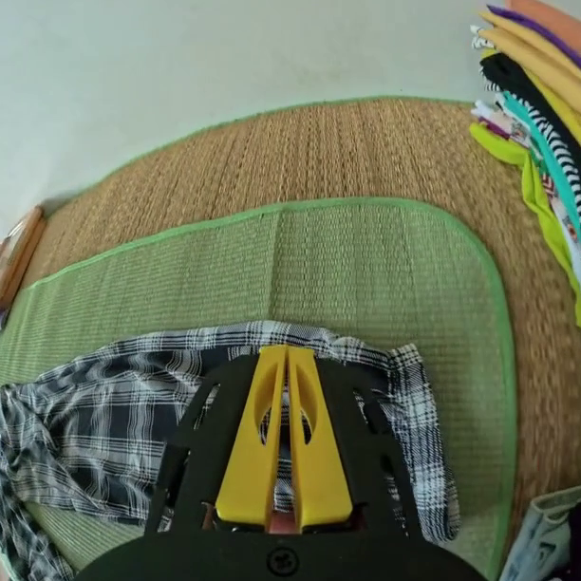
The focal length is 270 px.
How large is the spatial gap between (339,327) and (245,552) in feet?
0.648

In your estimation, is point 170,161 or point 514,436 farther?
point 170,161

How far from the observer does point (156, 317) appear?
29.3 centimetres

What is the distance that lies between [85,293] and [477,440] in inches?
21.48

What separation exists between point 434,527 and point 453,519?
0.049ft

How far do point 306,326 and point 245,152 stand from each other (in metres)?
0.316

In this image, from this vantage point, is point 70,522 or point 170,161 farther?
point 170,161

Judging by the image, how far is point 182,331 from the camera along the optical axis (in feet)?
0.841

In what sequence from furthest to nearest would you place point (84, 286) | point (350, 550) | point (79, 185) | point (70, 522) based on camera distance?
point (79, 185), point (84, 286), point (70, 522), point (350, 550)

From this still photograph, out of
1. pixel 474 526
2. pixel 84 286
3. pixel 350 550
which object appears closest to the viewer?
pixel 350 550

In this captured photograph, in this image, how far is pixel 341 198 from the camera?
11.63 inches

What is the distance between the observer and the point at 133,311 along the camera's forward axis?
0.312 m

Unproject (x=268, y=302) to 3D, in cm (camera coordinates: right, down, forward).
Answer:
(-2.1, 1.1, 25.4)

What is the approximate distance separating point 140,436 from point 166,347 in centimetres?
9.6

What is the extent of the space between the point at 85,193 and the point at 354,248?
73.7 centimetres

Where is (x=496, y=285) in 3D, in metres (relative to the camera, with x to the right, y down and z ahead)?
(0.186, -0.016, 0.205)

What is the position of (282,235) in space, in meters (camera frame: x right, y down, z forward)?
(-0.009, -0.059, 0.291)

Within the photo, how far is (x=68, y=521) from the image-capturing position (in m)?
0.188

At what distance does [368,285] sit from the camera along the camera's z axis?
0.779ft

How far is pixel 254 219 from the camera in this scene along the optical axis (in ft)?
1.036

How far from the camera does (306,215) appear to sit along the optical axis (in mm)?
298

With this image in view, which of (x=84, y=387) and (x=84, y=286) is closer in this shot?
(x=84, y=387)

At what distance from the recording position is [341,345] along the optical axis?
20.8 centimetres
